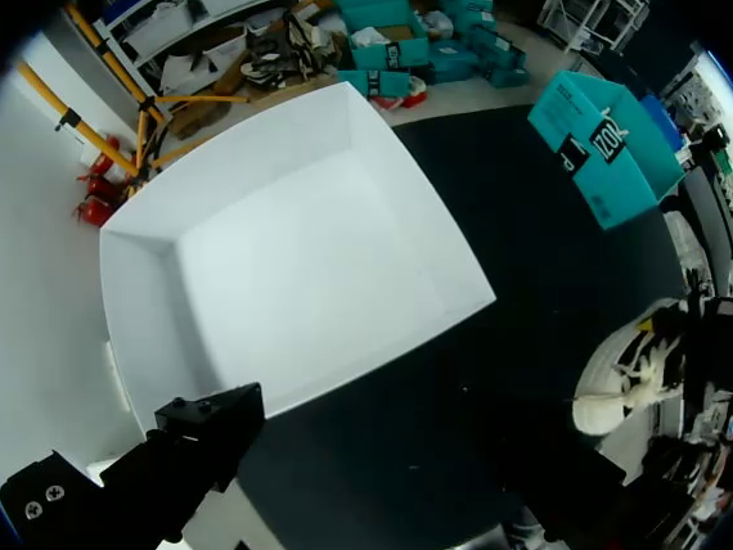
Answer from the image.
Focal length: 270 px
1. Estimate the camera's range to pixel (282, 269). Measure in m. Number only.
0.355
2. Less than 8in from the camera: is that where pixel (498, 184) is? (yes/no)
No
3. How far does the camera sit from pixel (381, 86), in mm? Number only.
1100
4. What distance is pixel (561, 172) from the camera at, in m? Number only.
0.407
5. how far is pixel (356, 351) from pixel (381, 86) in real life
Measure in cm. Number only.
128.1
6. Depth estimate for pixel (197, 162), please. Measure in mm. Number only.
266
